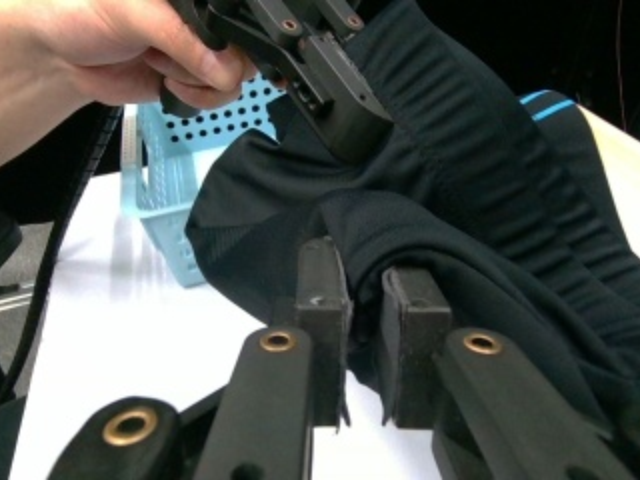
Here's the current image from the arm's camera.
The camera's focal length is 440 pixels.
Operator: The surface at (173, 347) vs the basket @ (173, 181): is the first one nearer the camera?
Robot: Yes
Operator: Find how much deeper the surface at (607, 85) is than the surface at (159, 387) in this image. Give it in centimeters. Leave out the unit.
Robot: 94.2
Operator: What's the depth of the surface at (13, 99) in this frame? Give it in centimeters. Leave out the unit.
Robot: 23.8
